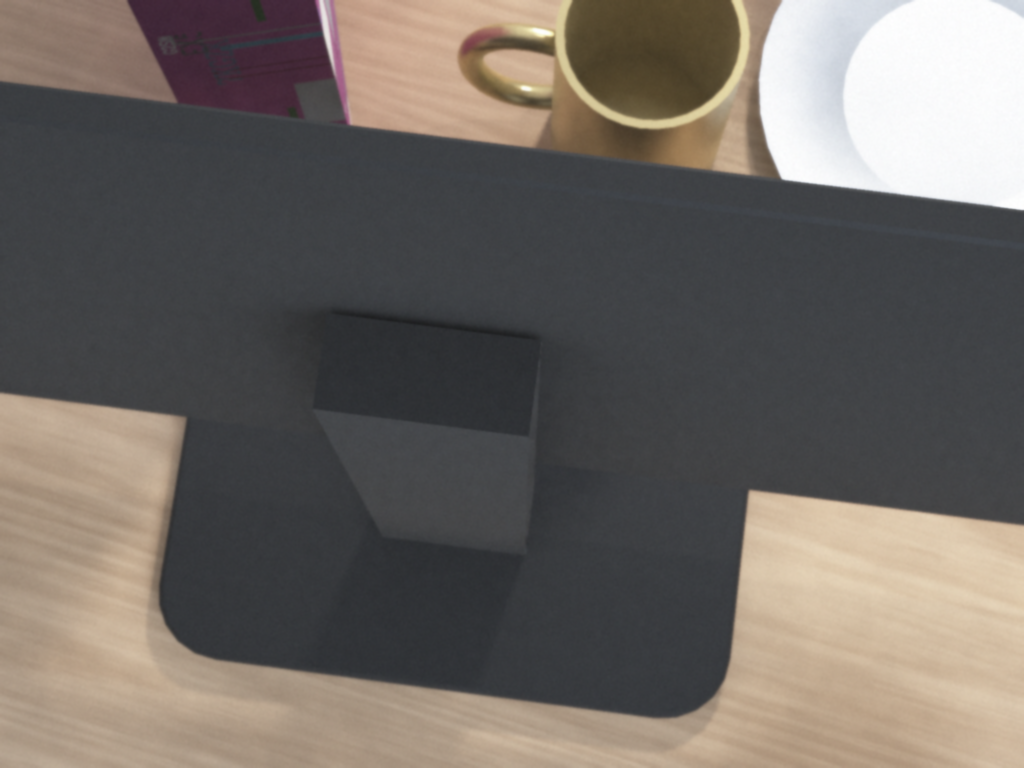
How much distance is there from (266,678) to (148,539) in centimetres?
7.1

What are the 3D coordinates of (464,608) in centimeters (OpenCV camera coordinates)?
(-1.8, 8.5, 76.8)

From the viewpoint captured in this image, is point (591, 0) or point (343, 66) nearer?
point (591, 0)

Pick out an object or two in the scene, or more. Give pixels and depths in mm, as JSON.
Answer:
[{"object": "mug", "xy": [626, 75], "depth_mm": 815}]

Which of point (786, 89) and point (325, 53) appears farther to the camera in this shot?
point (786, 89)

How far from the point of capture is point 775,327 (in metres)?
0.47

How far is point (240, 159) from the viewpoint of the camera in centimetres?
39.4

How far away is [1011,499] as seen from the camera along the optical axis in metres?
0.66

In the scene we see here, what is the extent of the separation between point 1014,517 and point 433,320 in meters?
0.27

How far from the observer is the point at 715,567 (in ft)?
2.53

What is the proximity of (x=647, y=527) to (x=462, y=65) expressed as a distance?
18.9 cm

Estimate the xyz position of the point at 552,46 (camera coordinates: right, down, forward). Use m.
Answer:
(0.015, -0.122, 0.728)

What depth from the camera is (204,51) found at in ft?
2.21

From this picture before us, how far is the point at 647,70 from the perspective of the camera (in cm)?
81.6

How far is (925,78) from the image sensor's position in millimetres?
815

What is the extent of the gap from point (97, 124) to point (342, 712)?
0.42 m

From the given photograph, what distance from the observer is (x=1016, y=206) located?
802 mm
